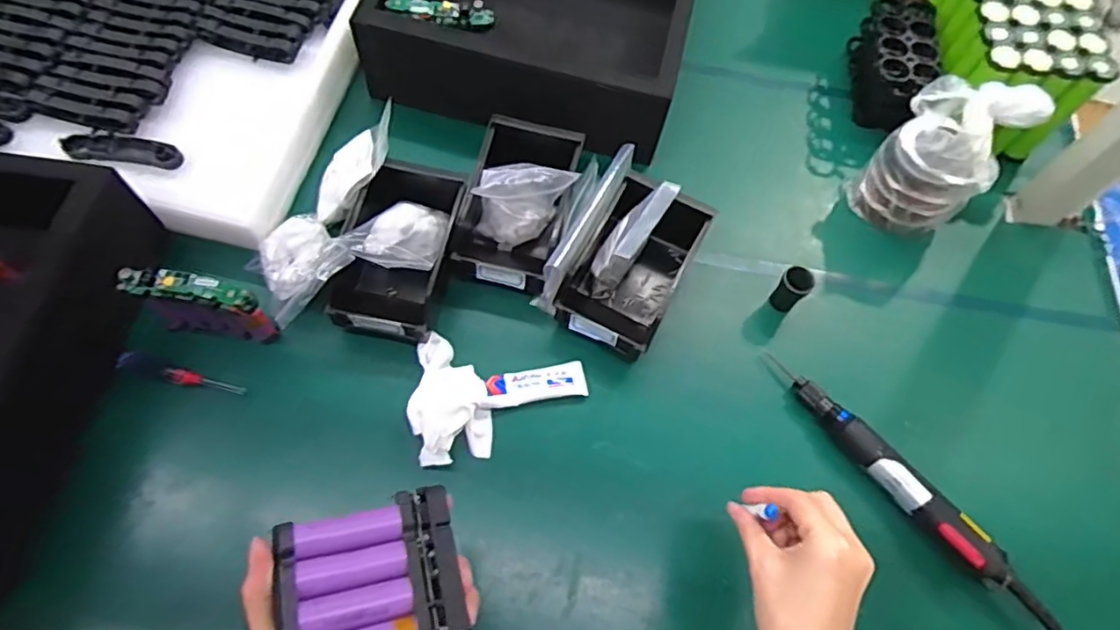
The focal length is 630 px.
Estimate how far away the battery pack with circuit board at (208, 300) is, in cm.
59.4
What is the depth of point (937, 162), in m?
0.632
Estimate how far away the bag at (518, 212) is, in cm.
66.2
